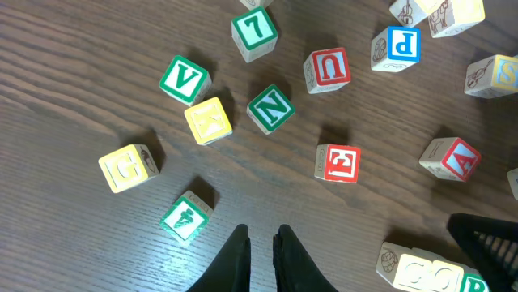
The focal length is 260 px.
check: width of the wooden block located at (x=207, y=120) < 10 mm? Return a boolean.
False

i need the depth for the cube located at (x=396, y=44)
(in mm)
226 mm.

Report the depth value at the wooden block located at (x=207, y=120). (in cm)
21.1 cm.

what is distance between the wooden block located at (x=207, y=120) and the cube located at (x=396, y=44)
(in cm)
17.5 cm.

